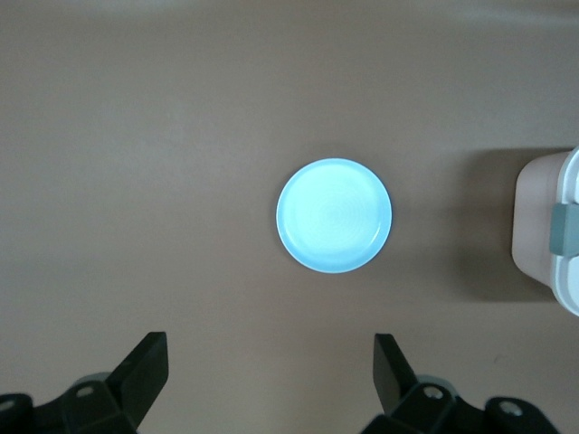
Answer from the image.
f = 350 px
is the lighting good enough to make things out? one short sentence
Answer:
Yes, it's a bit dim and greyish but the objects are clear.
What is the distance between the camera and the light blue plate seen at (334, 216)?
Answer:
about 579 millimeters
Give me the direct distance from the light blue plate seen at (334, 216) to point (499, 406).
Answer:
about 486 millimeters
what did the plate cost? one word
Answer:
Unknown
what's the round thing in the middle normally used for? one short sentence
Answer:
It looks like a plate, which is normally used for serving or holding food.
